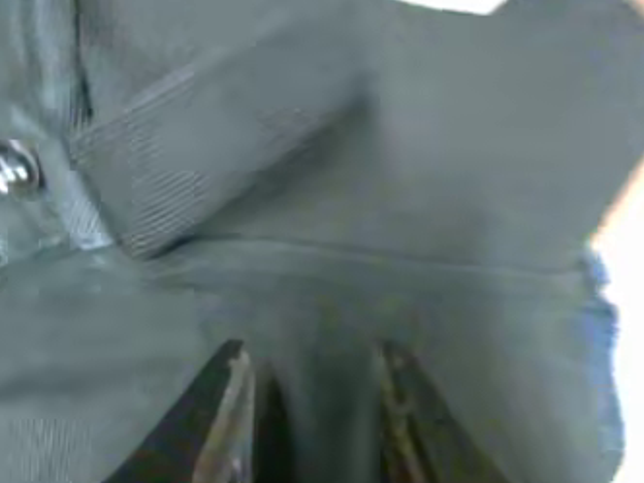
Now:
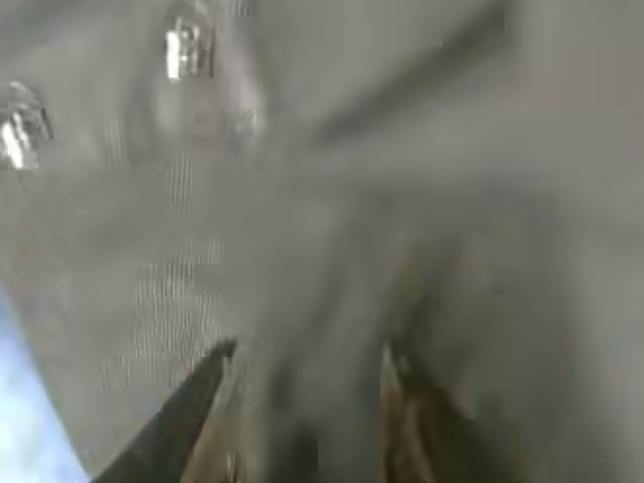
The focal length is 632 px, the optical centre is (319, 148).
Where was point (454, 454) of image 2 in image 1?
on the gripper
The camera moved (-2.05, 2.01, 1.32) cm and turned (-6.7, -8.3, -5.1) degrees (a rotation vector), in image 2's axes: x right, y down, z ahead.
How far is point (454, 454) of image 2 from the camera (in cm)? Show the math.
In image 1: it moves with the camera, so can't triangulate
Depth by eye ≈ 6.1 cm
